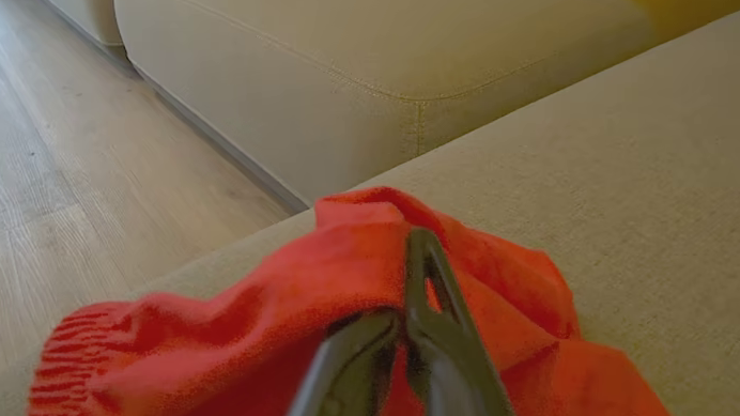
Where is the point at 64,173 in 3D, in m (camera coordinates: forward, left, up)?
(1.127, 0.635, 0.072)

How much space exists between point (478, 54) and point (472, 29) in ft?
0.188

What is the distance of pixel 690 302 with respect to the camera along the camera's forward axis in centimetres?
26.6

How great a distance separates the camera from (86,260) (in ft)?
2.965

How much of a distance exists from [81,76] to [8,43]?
57.7cm

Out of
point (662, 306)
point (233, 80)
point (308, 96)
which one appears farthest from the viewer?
point (233, 80)

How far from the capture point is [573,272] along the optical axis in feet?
0.954

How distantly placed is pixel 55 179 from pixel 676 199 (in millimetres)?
1149

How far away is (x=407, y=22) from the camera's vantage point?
0.664 meters

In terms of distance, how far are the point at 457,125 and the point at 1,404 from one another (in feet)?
1.440

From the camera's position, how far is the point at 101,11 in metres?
1.378

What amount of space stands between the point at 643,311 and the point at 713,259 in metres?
0.062

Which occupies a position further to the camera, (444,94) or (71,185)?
(71,185)

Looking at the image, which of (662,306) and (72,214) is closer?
(662,306)

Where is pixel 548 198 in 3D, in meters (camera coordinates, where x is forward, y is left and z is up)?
(0.351, -0.120, 0.006)

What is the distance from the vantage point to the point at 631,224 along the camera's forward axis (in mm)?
317

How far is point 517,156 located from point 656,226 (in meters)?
0.115

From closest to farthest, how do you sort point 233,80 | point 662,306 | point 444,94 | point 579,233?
point 662,306 → point 579,233 → point 444,94 → point 233,80

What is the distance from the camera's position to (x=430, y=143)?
56.2cm

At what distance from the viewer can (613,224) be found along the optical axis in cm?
31.9

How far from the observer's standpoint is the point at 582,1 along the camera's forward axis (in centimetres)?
67.7

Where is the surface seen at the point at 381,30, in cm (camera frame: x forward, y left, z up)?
(65.0, -1.4, 22.3)

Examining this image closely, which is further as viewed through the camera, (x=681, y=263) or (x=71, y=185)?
(x=71, y=185)
